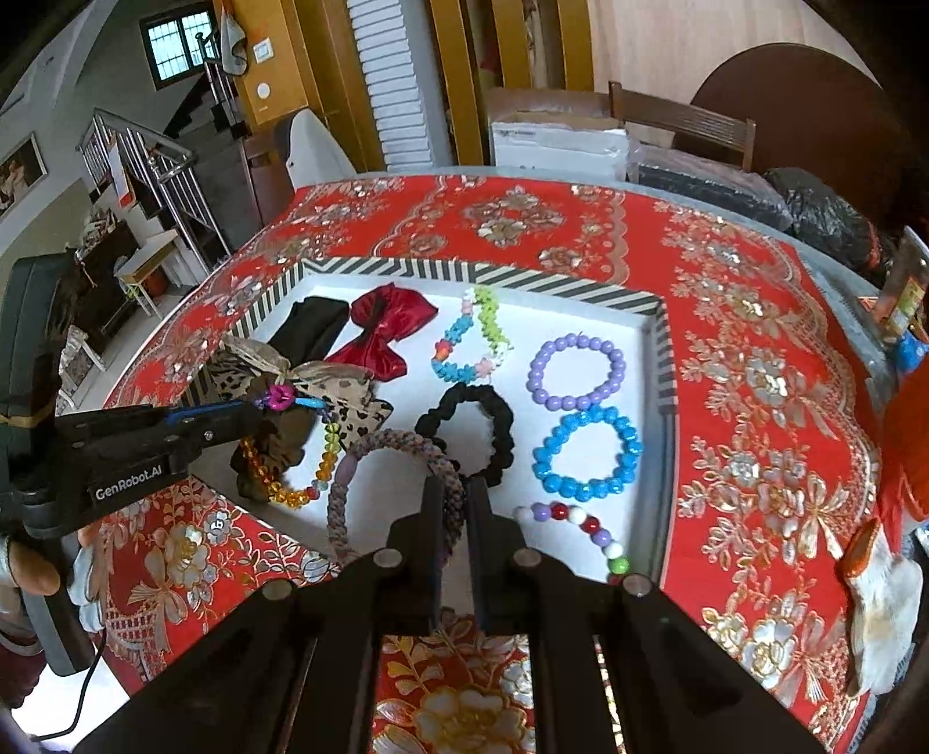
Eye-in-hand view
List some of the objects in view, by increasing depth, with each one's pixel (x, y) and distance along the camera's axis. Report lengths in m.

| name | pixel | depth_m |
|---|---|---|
| blue beaded bracelet | [567, 487] | 0.179 |
| black scrunchie | [492, 404] | 0.208 |
| purple beaded bracelet | [612, 385] | 0.214 |
| leopard print bow | [231, 369] | 0.223 |
| red bow | [388, 312] | 0.268 |
| white tray | [535, 308] | 0.271 |
| white cardboard box | [598, 154] | 0.481 |
| wooden chair | [268, 182] | 1.021 |

